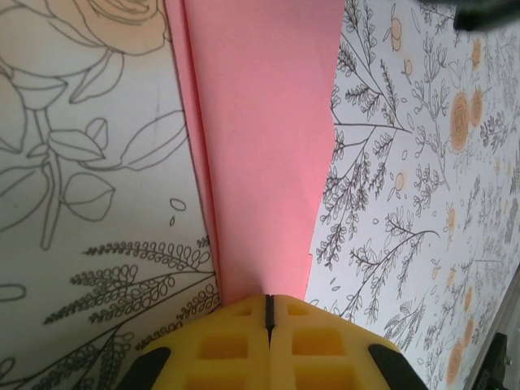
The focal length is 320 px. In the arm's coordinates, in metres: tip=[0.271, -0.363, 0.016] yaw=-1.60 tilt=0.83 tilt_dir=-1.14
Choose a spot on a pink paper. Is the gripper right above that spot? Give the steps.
Pink paper: pixel (257, 58)
Going straight down, the gripper lands at: (259, 306)
Error right in the image ~ -0.006 m
Error up in the image ~ 0.070 m
Image right, in the arm's axes = (cos(yaw), sin(yaw)) = (cos(-1.60), sin(-1.60)) = (-0.029, -1.000)
Image up, in the arm's axes = (-sin(yaw), cos(yaw)) = (1.000, -0.029)
Move = error right * image right + error up * image up = -0.006 * (-0.029, -1.000) + 0.070 * (1.000, -0.029) = (0.070, 0.004) m
Goal = tip + move = (0.271, -0.363) + (0.070, 0.004) = (0.341, -0.359) m
Distance to move = sqrt(0.070**2 + 0.004**2) = 0.070 m
Lined up (within 0.02 m)? 0.070 >= 0.02, so no
